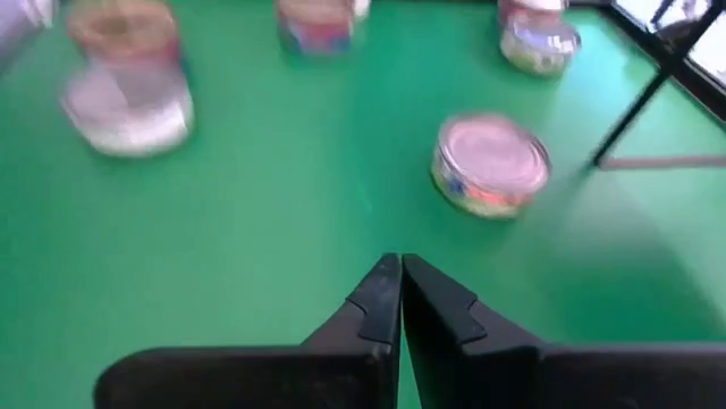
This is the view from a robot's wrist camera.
Q: how far away is the spot at pixel 247,236 from the camera in this shot
Answer in mm. Number only.
A: 246
Q: From the camera's point of view, is the silver lid at 490,163 or the spot at pixel 422,336 farther away?
A: silver lid at 490,163
Q: whether the spot at pixel 580,83 is farther from the viewer than the spot at pixel 488,261
A: Yep.
Q: How far back from the lens is the spot at pixel 480,51, in mm? Number only.
A: 447
